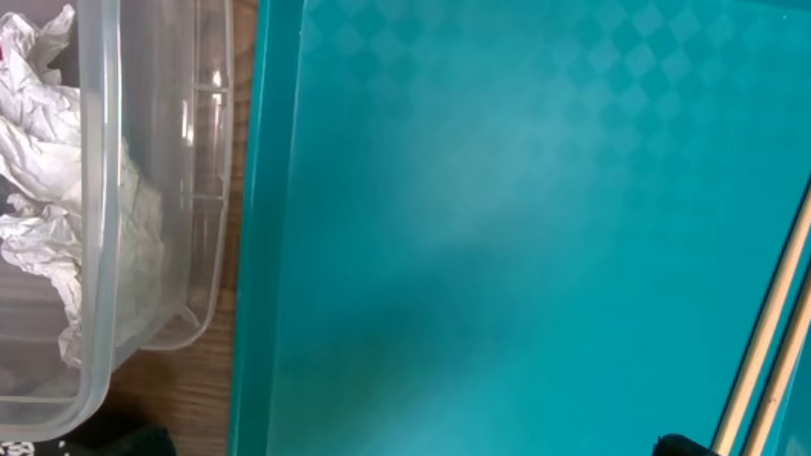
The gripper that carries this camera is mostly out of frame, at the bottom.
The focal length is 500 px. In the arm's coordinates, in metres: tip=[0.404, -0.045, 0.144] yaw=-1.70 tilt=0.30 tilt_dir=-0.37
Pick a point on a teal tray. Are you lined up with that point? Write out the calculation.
Teal tray: pixel (533, 160)
Going straight down, the gripper lands at: (389, 298)
Error right in the image ≈ 0.066 m
Error up in the image ≈ 0.066 m
Image right, in the arm's axes = (cos(yaw), sin(yaw)) = (cos(-1.70), sin(-1.70)) = (-0.129, -0.992)
Image up, in the arm's axes = (-sin(yaw), cos(yaw)) = (0.992, -0.129)
Move = error right · image right + error up · image up = 0.066 · (-0.129, -0.992) + 0.066 · (0.992, -0.129) = (0.057, -0.074) m
New position = tip + move = (0.404, -0.045) + (0.057, -0.074) = (0.461, -0.119) m
Distance to move = √(0.057² + (-0.074)²) = 0.093 m
Lined up (within 0.02 m)? 0.093 ≥ 0.02, so no
